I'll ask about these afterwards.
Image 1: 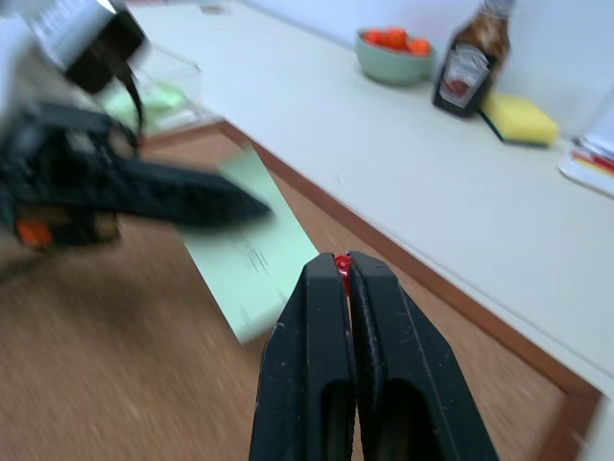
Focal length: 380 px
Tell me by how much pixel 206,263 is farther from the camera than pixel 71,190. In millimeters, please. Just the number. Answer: 25
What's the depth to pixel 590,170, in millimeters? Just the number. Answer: 454
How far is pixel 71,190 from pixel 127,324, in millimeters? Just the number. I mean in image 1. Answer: 92
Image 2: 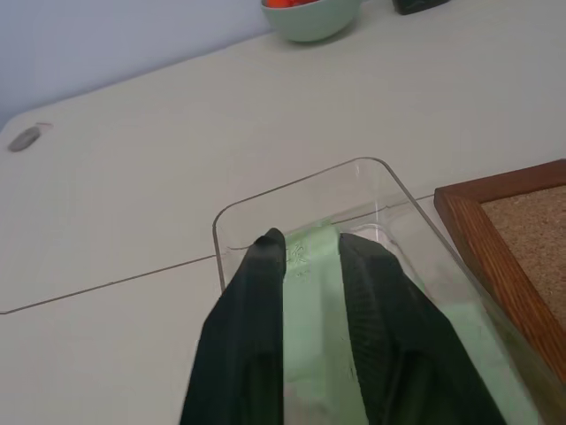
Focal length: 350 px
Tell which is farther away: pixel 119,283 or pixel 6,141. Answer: pixel 6,141
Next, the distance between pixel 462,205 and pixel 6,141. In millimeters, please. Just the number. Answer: 652
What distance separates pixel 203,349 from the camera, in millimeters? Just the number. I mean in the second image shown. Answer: 62
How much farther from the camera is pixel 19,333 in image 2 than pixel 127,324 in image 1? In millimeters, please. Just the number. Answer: 43
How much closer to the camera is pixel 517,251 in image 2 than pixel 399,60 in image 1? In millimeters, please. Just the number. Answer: 382
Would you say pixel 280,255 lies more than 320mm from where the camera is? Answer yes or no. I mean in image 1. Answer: No.
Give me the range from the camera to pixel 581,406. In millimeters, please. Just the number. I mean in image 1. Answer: 208
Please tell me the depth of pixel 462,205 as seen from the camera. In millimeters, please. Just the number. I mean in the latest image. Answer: 209
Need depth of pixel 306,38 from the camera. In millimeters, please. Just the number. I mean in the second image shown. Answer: 435
